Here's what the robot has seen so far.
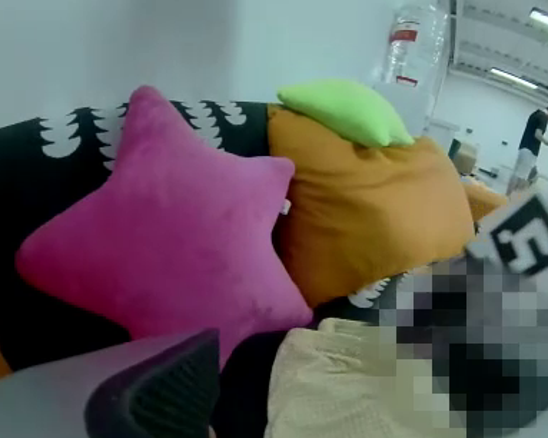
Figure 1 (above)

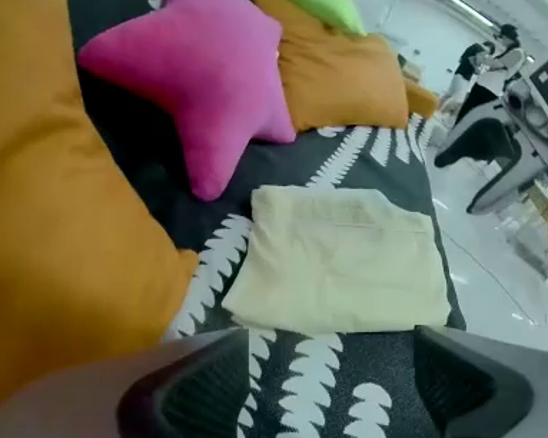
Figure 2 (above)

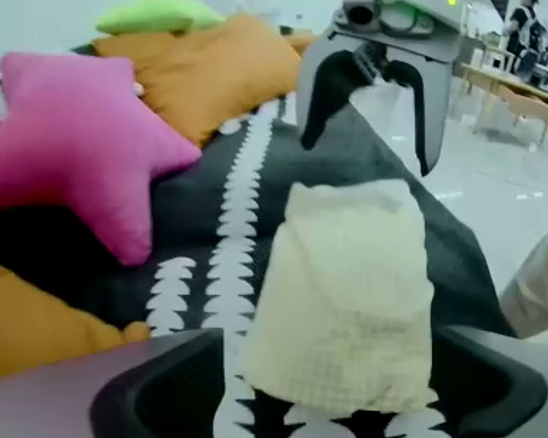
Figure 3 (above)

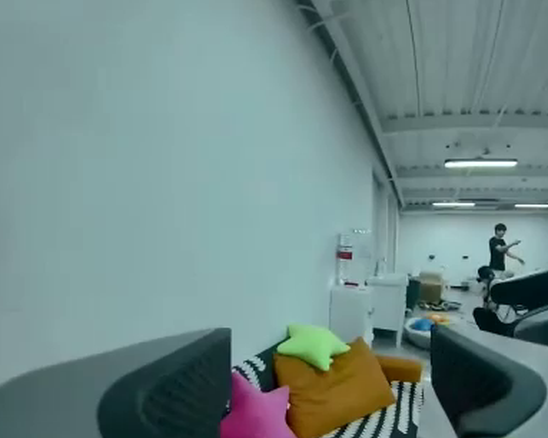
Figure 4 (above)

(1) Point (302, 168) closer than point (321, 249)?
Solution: yes
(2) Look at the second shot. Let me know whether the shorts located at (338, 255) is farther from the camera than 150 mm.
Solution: yes
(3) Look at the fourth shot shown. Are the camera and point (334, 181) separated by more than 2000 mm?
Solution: no
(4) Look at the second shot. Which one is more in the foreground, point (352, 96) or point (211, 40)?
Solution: It's point (211, 40).
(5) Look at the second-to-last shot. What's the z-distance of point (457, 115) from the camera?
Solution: Point (457, 115) sits about 1504 mm away.
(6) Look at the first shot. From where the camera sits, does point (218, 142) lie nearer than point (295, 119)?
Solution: yes
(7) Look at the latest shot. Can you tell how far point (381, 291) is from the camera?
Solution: It's about 2436 mm away.
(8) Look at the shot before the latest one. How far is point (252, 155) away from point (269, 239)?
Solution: Approximately 169 mm.
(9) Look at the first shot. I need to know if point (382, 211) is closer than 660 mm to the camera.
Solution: yes
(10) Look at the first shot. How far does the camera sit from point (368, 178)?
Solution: Depth: 360 mm.
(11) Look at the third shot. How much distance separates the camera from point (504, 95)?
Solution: Somewhere near 888 mm.
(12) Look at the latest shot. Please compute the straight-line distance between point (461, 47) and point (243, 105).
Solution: 2078 mm
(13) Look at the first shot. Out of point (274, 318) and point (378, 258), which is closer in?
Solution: Point (274, 318) is nearer.
